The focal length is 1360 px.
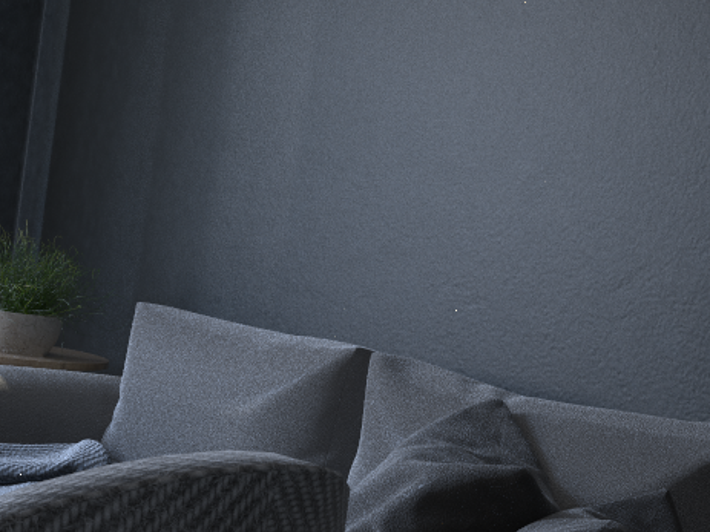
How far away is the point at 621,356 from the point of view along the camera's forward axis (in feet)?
8.05

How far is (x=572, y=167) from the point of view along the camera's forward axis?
102 inches

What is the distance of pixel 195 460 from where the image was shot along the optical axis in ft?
2.31

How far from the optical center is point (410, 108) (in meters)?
2.99

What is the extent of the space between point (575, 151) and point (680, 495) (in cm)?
88

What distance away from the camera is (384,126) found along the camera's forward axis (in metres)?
3.05

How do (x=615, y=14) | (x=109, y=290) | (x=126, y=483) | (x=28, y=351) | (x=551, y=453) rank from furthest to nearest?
(x=109, y=290) → (x=28, y=351) → (x=615, y=14) → (x=551, y=453) → (x=126, y=483)

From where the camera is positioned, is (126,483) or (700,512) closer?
(126,483)

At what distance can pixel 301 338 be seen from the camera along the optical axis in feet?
9.12

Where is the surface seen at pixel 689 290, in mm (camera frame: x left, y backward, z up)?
(-565, -2359, -43)

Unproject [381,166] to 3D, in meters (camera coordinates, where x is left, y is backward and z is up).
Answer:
(-0.06, -3.04, 0.22)

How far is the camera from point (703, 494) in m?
1.89

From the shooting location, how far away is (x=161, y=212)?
3770 millimetres

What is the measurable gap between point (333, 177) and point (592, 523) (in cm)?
167

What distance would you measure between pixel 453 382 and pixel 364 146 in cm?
85

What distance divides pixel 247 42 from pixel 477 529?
2040 mm

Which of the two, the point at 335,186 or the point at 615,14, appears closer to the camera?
the point at 615,14

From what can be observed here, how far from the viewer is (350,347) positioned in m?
2.59

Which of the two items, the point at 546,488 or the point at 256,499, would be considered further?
the point at 546,488

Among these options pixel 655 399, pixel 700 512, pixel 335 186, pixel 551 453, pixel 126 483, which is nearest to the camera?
pixel 126 483

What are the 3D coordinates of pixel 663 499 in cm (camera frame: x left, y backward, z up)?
(-42, -187, -32)

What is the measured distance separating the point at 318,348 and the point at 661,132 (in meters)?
0.75

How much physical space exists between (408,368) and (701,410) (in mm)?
514
